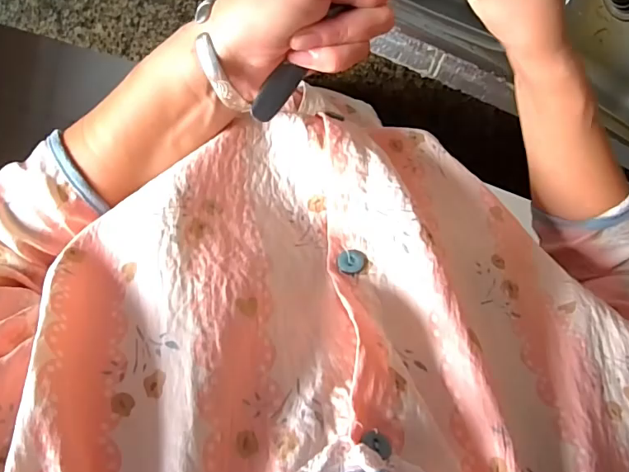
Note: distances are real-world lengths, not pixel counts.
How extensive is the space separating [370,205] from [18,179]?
0.199m

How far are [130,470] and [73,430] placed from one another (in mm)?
24

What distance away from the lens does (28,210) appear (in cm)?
25.1

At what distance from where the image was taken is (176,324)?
19.0cm

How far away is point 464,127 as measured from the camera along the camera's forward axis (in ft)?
1.716

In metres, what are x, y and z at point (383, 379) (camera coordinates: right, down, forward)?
(0.026, 0.055, 0.186)

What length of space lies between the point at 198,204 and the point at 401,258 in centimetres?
10.0

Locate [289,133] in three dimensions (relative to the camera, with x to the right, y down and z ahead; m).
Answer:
(-0.014, -0.057, 0.276)

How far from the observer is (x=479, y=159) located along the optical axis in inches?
21.75

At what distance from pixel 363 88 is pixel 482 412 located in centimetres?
36.4

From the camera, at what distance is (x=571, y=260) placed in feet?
1.086

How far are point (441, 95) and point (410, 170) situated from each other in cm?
23.0

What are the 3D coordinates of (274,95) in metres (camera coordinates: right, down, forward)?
(-0.020, -0.073, 0.254)

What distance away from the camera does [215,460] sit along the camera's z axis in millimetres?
159

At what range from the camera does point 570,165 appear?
288 millimetres

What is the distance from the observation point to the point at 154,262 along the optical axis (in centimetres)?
21.3

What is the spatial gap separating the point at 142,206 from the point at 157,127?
4.2 centimetres

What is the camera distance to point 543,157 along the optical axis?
0.305m
